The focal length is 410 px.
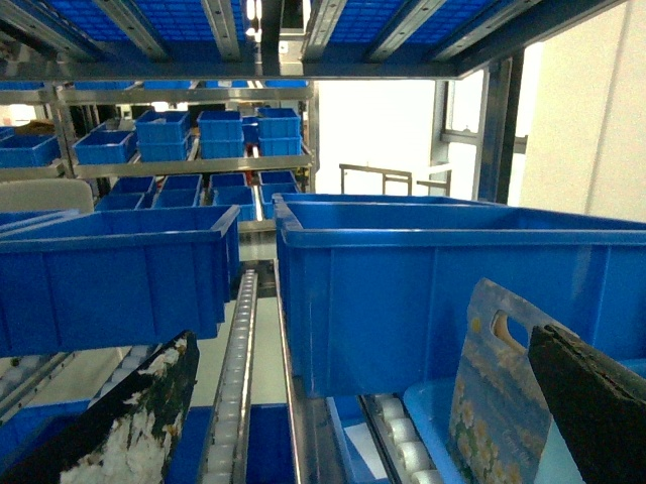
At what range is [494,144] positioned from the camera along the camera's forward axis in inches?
34.88

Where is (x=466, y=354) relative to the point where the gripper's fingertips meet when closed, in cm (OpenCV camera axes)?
(9.7, 6.2, 22.6)

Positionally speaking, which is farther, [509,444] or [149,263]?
[149,263]

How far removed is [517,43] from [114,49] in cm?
77.5

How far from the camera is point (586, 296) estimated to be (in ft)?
1.409

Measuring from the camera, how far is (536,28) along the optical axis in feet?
2.242

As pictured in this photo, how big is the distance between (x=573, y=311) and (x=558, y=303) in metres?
0.022

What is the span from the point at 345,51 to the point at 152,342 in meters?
0.700

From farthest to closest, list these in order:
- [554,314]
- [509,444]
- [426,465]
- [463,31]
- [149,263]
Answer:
1. [463,31]
2. [149,263]
3. [554,314]
4. [426,465]
5. [509,444]

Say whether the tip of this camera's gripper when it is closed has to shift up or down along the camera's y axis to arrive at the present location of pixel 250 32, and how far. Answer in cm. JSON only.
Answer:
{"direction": "up", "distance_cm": 45.1}

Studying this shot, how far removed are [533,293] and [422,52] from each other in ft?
2.245

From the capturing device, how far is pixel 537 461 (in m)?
0.227

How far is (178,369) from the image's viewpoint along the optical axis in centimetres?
8.7

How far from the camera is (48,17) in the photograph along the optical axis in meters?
0.646

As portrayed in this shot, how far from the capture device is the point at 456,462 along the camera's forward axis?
327 millimetres

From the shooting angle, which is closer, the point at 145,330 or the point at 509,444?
the point at 509,444

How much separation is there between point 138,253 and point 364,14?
56.3 centimetres

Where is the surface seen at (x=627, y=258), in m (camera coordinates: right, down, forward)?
(0.309, 0.010, 0.430)

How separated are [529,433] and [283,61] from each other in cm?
84.5

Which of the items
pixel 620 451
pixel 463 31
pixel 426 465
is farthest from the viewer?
pixel 463 31

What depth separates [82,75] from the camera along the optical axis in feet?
2.660

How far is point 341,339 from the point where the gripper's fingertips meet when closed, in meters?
0.295

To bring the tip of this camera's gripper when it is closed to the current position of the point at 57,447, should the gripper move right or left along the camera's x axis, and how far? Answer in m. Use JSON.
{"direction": "left", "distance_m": 0.053}

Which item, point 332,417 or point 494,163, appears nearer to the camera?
point 332,417

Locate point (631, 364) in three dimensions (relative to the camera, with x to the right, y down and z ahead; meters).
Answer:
(0.318, 0.124, 0.435)

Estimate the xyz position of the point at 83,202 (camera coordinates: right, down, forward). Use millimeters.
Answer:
(-1019, -191, 1632)

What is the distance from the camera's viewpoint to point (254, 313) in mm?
757
